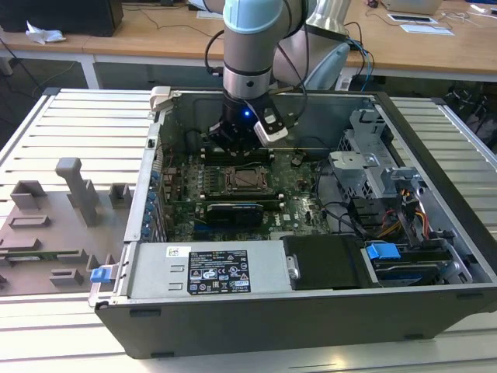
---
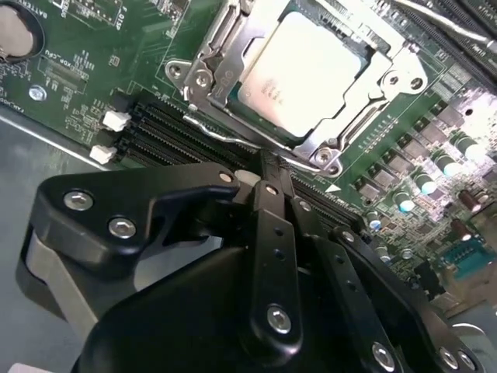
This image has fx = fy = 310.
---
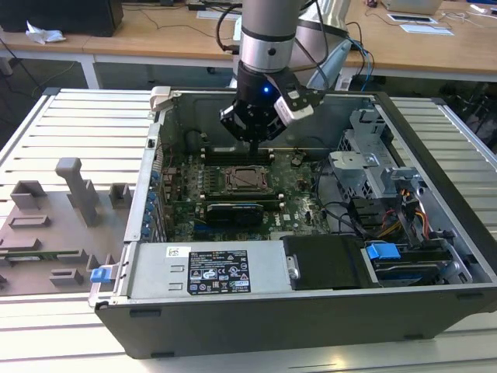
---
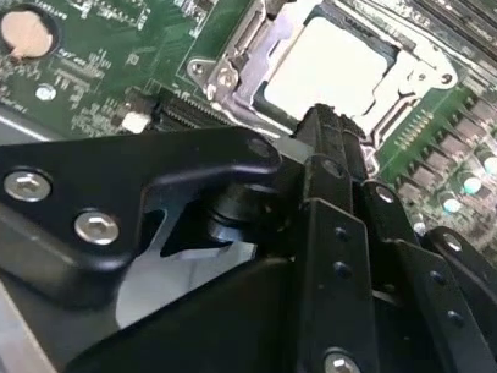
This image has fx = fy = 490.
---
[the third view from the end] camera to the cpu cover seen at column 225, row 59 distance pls I'd say 13.0cm.
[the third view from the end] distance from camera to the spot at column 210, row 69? Depth: 13.4cm.
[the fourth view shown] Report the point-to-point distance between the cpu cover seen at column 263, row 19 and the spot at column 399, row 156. Best guess: 9.3cm.
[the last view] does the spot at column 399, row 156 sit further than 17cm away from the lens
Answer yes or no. yes
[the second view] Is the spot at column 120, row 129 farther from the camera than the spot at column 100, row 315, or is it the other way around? The spot at column 120, row 129 is more distant.
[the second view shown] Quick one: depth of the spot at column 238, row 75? Around 13.3cm.
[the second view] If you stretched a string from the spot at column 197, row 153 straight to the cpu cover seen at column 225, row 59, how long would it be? Roughly 5.2cm in a straight line.
